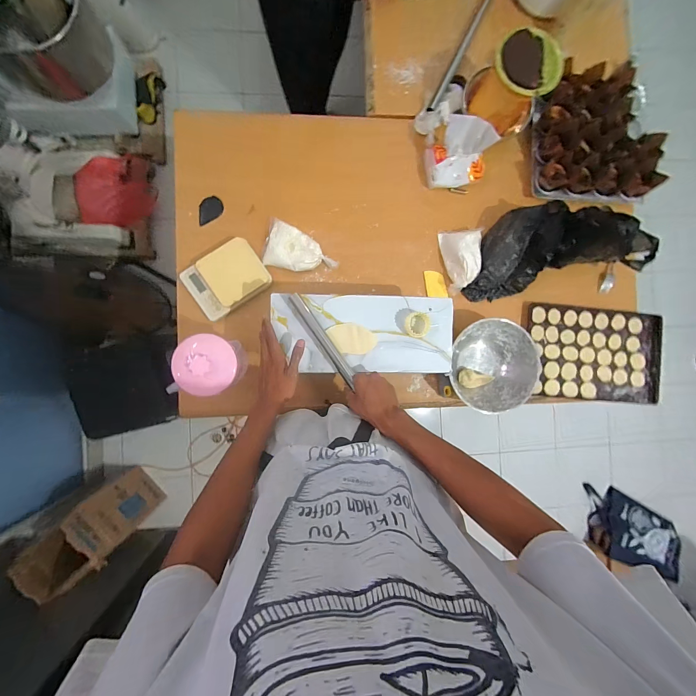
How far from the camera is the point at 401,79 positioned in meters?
0.772

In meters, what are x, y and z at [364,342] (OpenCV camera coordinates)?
(0.034, -0.012, 0.632)

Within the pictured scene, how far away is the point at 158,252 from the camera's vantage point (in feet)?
4.742

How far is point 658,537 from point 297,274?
2.174 meters

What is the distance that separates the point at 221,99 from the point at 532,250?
175.9cm

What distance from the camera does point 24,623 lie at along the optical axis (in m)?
1.118

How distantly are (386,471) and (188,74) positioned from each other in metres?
2.103

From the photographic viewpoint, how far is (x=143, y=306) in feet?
3.859

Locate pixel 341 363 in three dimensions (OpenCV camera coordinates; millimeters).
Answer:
(-13, 31, 624)

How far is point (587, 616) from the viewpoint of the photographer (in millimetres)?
263

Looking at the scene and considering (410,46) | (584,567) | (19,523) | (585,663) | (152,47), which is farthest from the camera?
(152,47)

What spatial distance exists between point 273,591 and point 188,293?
0.667m

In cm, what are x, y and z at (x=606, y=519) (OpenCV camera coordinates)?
(134.3, 88.9, 160.6)

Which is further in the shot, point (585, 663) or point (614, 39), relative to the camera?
point (614, 39)

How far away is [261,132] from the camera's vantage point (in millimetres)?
779

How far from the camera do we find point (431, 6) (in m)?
0.782

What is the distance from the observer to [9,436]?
102.5cm

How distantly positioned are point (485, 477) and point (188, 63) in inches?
85.35

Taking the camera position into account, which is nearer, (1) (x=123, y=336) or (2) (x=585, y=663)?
(2) (x=585, y=663)

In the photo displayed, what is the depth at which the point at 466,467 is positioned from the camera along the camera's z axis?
1.488 ft

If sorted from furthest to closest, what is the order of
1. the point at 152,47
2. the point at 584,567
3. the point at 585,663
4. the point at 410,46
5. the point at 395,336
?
the point at 152,47 → the point at 410,46 → the point at 395,336 → the point at 584,567 → the point at 585,663

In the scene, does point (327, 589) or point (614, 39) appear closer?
point (327, 589)

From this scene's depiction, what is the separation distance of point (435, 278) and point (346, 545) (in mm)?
655
